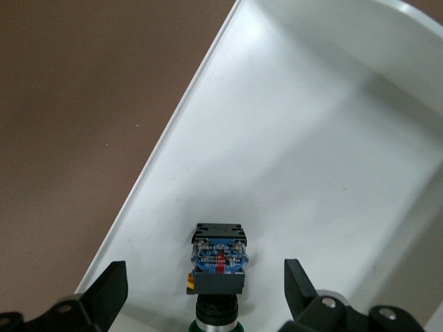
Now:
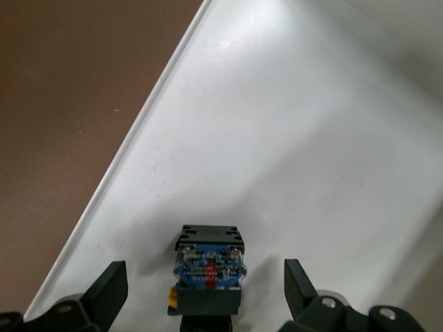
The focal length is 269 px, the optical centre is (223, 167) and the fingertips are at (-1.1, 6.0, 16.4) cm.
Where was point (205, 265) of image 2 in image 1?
[215, 254]
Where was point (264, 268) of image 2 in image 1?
[263, 255]
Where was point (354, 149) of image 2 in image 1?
[337, 158]
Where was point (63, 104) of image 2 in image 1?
[92, 120]
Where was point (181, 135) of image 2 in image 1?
[194, 151]
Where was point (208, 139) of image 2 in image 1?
[216, 153]
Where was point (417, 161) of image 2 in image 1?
[391, 168]
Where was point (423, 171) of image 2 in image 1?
[397, 177]
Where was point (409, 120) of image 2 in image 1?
[383, 133]
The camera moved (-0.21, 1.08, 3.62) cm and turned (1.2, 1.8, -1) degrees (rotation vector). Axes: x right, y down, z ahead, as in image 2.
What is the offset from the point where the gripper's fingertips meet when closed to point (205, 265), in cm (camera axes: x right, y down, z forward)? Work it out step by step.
In image 1: (215, 254)
Lens distortion: small
Corrected for the turn = (215, 254) rotated by (-1.2, -1.8, 1) degrees = (205, 260)
Parallax in y = 260 - 265 = -5 px, too small to triangulate
Depth by eye ~ 13.6 cm
Right of the camera = (x - centre x) * depth / focal length = (205 - 223) * 13.6 / 269 = -0.9 cm
Down from the camera = (y - centre y) * depth / focal length = (265 - 167) * 13.6 / 269 = 5.0 cm
From the fingertips = (right, down, depth) - fingertips = (-0.9, 5.0, 13.6) - (-1.1, 6.0, 16.4) = (0.2, -1.0, -2.8) cm
Between the fingers? maybe
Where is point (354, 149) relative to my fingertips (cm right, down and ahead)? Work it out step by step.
In image 1: (337, 158)
Lens distortion: small
Corrected for the turn = (337, 158) rotated by (-1.2, -1.8, 1) degrees = (327, 166)
Parallax in x = 327 - 354 = -27 px
Pixels from centre = 327 - 223 = 104 px
Depth = (focal length * move right - pixels from centre * move ahead) / parallax = (269 * (-0.21) - 104 * 3.62) / (-27) = (-56.49 - 376.48) / (-27) = -432.97 / (-27) = 16.0 cm
Right of the camera = (x - centre x) * depth / focal length = (354 - 223) * 16.0 / 269 = 7.8 cm
Down from the camera = (y - centre y) * depth / focal length = (149 - 167) * 16.0 / 269 = -1.1 cm
From the fingertips = (right, down, depth) - fingertips = (7.8, -1.1, 16.0) - (-1.1, 6.0, 16.4) = (8.9, -7.1, -0.4) cm
Between the fingers? no
